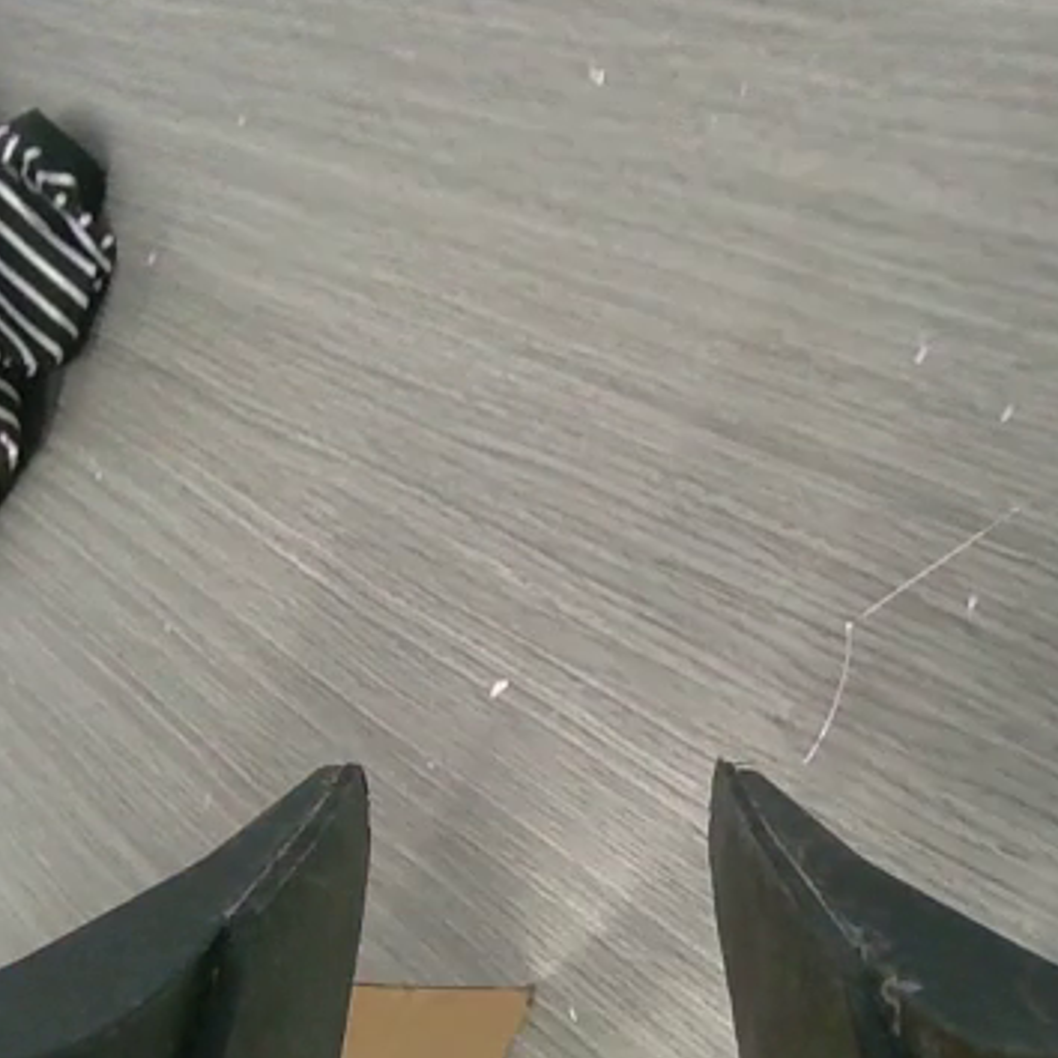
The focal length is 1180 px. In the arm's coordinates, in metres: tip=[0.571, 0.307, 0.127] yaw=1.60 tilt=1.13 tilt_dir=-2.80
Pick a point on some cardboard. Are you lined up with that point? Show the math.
Cardboard: at (425, 1047)
Going straight down, the gripper lands at: (815, 800)
Offset right in the picture ≈ -0.084 m
Offset up in the picture ≈ -0.052 m
Picture right, in the arm's axes = (cos(yaw), sin(yaw)) = (cos(1.60), sin(1.60)) = (-0.029, 1.000)
Picture up, in the arm's axes = (-sin(yaw), cos(yaw)) = (-1.000, -0.029)
Move = offset right · picture right + offset up · picture up = -0.084 · (-0.029, 1.000) + (-0.052) · (-1.000, -0.029) = (0.054, -0.082) m
Goal = tip + move = (0.571, 0.307) + (0.054, -0.082) = (0.625, 0.225) m
Length of the move = √(0.054² + (-0.082)²) = 0.098 m
Lined up (within 0.02 m)? 0.098 ≥ 0.02, so no
